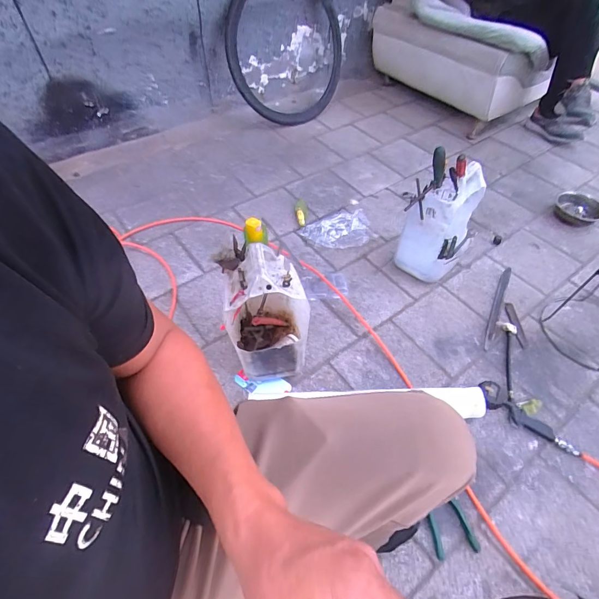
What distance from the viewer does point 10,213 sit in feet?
0.599

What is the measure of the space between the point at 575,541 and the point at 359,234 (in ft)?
3.339

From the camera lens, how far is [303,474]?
1.313 feet

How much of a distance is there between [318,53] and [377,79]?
0.378 m

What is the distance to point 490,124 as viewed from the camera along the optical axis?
1.821 meters

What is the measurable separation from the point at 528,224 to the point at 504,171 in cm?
35.5

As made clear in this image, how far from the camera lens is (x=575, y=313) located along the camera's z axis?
3.627 ft

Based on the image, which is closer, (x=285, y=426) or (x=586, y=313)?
(x=285, y=426)

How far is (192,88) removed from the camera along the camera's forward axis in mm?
1622

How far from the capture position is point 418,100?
2031mm

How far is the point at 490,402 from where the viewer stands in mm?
938

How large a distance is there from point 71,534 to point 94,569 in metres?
0.041

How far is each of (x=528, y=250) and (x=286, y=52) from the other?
151.2 centimetres

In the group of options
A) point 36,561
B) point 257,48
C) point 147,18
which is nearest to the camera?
point 36,561

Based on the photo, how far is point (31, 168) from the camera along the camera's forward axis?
0.197 meters

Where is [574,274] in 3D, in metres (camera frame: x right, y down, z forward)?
(0.931, -0.084, 1.225)

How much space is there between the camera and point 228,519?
0.275 meters

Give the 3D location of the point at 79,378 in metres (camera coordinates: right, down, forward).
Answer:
(-0.131, 0.047, 0.216)

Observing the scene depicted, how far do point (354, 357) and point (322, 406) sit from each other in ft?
1.984

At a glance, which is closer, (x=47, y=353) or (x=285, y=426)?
(x=47, y=353)

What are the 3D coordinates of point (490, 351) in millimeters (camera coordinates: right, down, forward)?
(549, 149, 1041)

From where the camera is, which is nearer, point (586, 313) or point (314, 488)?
point (314, 488)

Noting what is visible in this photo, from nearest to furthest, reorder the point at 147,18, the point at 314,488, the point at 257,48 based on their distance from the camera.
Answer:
the point at 314,488 < the point at 147,18 < the point at 257,48
